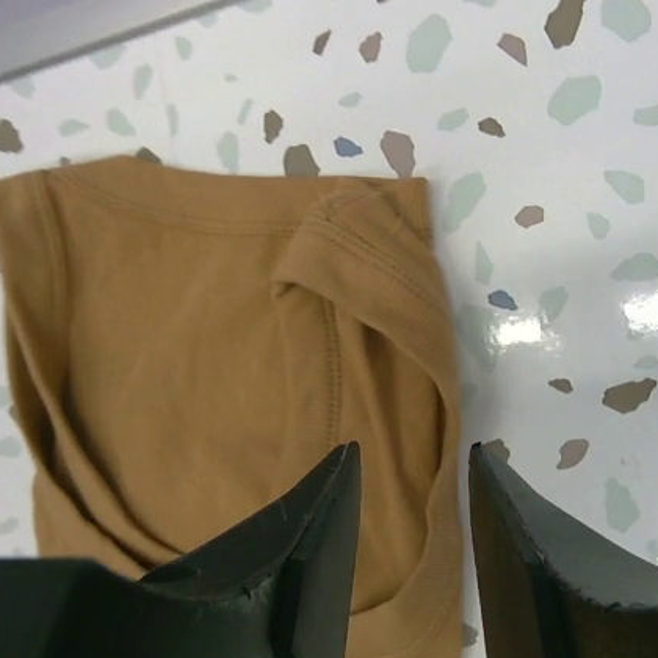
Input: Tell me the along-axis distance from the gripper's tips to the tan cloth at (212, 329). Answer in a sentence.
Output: Only counting the approach direction, the tan cloth at (212, 329) is forward of the fingertip plane by 99 mm.
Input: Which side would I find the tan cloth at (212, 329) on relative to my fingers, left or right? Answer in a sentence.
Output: Compared with the jaws, the tan cloth at (212, 329) is off to the left.
